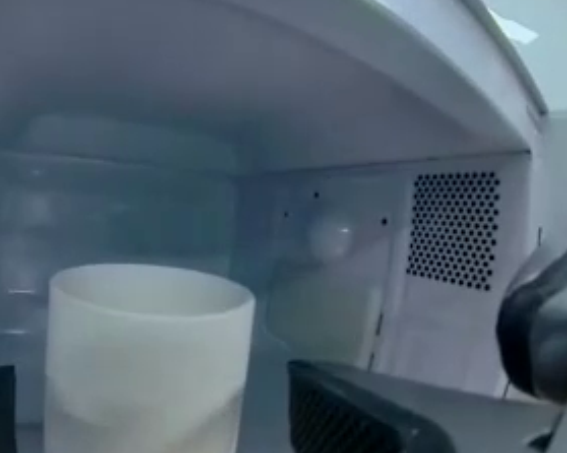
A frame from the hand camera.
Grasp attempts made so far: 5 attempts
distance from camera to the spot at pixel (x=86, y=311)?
8 cm
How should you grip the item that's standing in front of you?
Gently, by its sides, keeping it upright.
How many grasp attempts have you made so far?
I have made 5 grasp attempts so far.
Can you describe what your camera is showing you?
A plain white cup stands inside a pale, box-like compartment with a patch of small round holes in its side wall, and dark-tipped gripper parts reach in at the lower edge.
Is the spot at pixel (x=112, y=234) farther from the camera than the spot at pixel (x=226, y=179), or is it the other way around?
the spot at pixel (x=226, y=179)
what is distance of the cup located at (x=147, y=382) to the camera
8 cm
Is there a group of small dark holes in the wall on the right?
Yes, the right wall has a patch of small dark holes.
